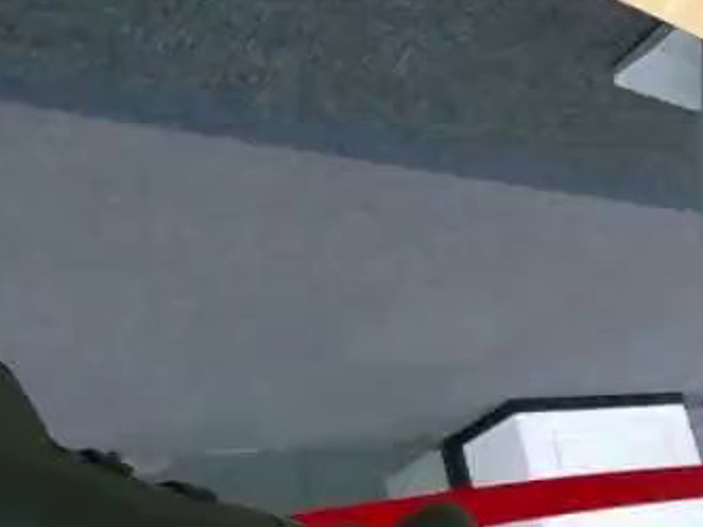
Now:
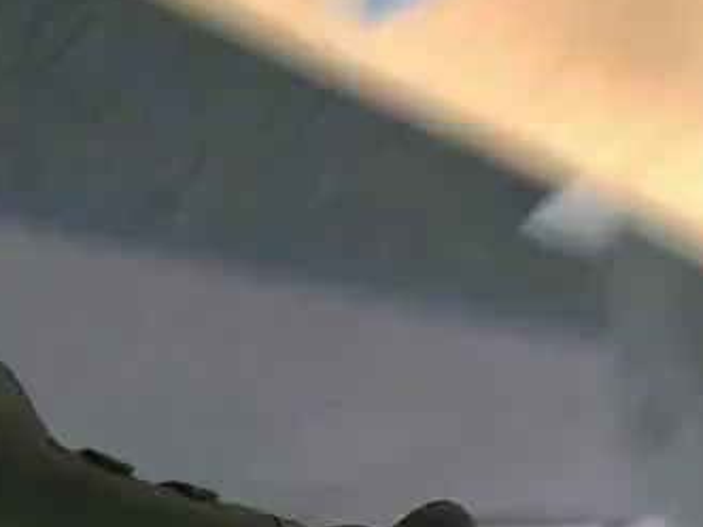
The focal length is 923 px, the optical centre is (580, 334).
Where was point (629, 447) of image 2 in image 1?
out of view
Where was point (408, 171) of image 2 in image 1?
[485, 46]
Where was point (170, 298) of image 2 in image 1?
[264, 193]
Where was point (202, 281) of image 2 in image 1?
[292, 174]
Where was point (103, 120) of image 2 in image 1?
[179, 16]
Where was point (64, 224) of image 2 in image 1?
[155, 125]
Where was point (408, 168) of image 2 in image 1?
[485, 43]
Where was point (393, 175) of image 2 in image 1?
[471, 51]
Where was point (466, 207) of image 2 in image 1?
[546, 80]
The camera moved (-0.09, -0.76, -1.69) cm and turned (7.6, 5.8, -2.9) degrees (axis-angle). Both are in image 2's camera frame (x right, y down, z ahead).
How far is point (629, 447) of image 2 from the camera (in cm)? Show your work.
Same point in image 1: out of view, so can't triangulate
Depth ≈ 156.8 cm
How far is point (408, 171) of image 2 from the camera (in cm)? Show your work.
Same point in image 1: (485, 46)
Lens distortion: small
With the camera's turn undone = (485, 46) rotated by (-7.6, -5.8, 2.9) degrees = (405, 166)
Shift in y = 166 - 171 = -5 px, too small to triangulate
Depth ≈ 157.1 cm
